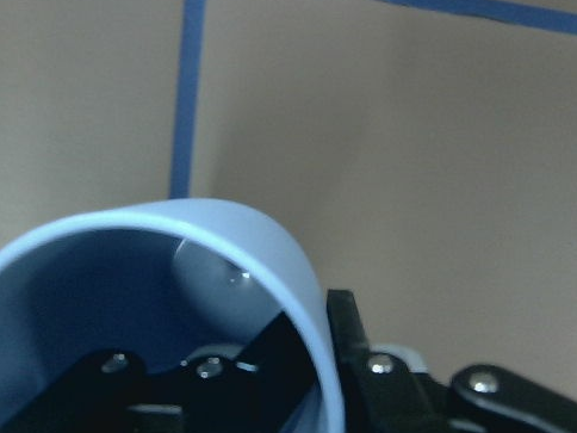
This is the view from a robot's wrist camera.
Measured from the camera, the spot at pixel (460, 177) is 27.4 centimeters away.
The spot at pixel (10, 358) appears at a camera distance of 13.8 centimeters.
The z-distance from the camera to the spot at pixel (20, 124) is 24.8 centimeters.
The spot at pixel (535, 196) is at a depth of 28.1 centimeters.
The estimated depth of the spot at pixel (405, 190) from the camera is 27.3 centimeters.
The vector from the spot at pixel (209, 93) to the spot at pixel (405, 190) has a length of 10.5 centimeters.
